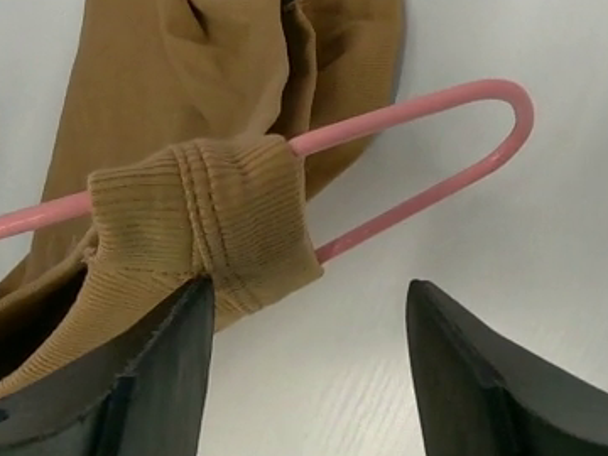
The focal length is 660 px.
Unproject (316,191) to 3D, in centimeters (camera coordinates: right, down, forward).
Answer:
(0.6, -1.8, 32.1)

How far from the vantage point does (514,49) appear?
0.283 metres

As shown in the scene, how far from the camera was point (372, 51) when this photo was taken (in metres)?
0.303

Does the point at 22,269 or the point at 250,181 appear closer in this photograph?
the point at 250,181

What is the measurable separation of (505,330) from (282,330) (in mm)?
110

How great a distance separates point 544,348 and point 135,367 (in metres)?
0.216

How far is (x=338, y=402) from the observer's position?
0.316 metres

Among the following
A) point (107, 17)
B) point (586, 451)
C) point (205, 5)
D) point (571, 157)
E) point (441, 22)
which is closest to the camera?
point (586, 451)

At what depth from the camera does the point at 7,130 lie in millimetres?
449

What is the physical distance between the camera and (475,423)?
0.306ft

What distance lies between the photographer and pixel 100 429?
7.7 centimetres

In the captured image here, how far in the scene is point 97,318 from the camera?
15.5cm

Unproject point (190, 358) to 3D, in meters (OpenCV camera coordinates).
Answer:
(-0.022, 0.025, 0.128)

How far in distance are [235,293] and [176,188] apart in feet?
0.096

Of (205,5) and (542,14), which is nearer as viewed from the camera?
(542,14)

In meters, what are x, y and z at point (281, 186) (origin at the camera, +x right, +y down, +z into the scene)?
(-0.005, -0.009, 0.141)

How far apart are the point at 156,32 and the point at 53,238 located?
139 millimetres

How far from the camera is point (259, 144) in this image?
0.459ft

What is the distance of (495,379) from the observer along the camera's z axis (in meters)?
0.090

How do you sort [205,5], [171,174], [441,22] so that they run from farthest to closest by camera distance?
[205,5] > [441,22] > [171,174]

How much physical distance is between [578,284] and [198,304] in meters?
0.185

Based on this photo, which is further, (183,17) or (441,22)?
(183,17)

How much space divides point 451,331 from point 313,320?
0.711ft
